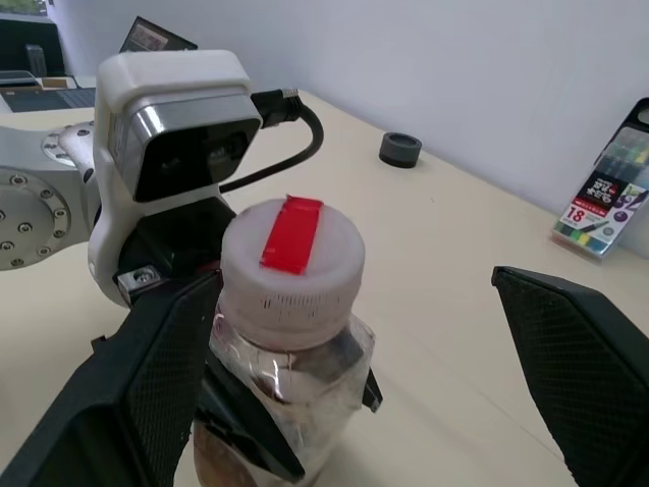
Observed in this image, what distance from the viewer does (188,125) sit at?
0.387ft

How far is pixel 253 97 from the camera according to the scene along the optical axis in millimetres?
162

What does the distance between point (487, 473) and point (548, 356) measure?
0.757 feet

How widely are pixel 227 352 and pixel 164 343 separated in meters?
0.064

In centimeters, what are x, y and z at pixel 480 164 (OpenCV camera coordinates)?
(28.0, -14.2, 72.6)

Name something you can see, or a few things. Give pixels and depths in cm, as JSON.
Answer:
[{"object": "whitish-pink cap", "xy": [293, 312], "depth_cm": 11.1}]

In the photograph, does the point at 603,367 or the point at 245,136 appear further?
the point at 245,136

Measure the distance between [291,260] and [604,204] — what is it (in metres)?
0.570

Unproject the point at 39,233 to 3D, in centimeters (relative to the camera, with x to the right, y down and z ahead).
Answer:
(-14.9, -0.5, 20.5)

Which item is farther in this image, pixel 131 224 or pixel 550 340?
pixel 131 224

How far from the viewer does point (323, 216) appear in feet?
0.435

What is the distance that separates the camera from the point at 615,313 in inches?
2.85

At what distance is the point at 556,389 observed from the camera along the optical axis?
78mm

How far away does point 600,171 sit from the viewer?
545 mm

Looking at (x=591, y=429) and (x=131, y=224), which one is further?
(x=131, y=224)

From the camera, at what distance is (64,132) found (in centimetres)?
21.6

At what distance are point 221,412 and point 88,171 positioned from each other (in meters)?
0.146

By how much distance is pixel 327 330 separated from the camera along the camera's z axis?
0.124 meters
